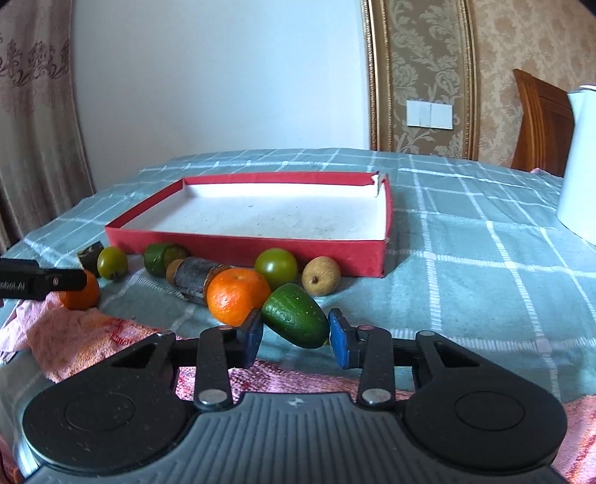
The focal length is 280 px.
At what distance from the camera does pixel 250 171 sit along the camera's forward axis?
0.555 m

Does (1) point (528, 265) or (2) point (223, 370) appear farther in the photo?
(1) point (528, 265)

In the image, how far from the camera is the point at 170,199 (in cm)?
39.9

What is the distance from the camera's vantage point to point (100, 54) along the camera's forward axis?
2.462ft

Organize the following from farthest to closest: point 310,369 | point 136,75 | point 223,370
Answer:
point 136,75 → point 310,369 → point 223,370

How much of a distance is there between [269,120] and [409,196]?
70.8 centimetres

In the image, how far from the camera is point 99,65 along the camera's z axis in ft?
2.547

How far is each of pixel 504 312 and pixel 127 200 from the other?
60.3 cm

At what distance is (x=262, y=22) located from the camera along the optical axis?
2.388ft

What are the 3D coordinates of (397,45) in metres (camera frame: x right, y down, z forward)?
(0.325, -0.647, 0.672)

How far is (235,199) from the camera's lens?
0.399 m

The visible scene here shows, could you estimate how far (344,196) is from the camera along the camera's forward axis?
375 mm

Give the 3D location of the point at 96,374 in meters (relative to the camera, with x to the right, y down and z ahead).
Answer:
(-0.052, 0.033, 0.054)

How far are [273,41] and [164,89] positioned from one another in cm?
45.4

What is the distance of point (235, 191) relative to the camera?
16.29 inches

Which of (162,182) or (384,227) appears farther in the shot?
(162,182)

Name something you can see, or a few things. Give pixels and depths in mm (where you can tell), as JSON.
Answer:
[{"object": "white jug", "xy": [579, 156]}, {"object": "pink towel", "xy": [74, 335], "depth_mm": 151}, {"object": "dark bark-like log", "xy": [196, 281], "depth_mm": 193}, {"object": "green round fruit", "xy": [276, 263], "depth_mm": 201}, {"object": "green avocado-like fruit", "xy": [295, 320], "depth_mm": 125}, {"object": "tan fruit", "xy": [321, 276], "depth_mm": 201}]

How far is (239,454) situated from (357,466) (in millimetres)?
21
